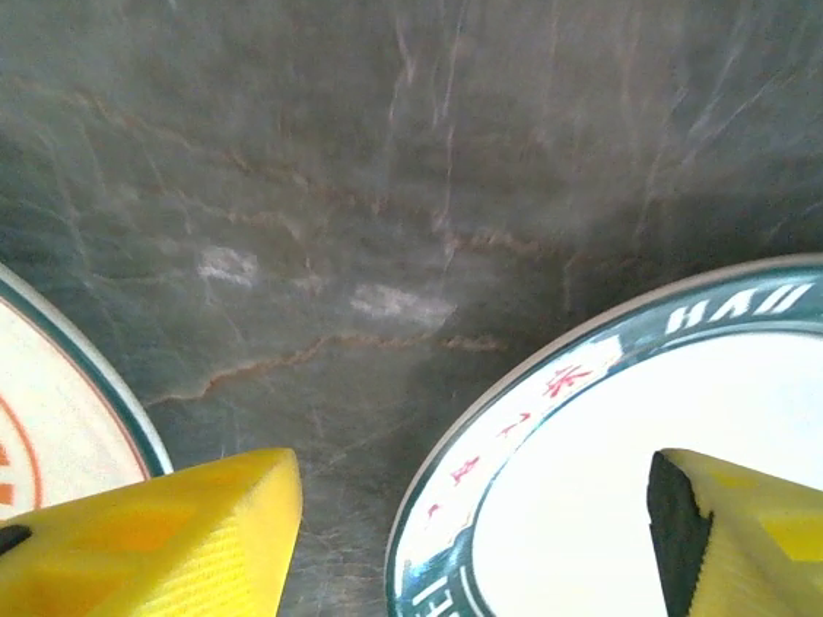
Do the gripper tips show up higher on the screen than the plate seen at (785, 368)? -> no
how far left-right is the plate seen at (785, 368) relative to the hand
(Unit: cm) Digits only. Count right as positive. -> 7.9
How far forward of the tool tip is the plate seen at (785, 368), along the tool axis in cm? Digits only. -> 4.8
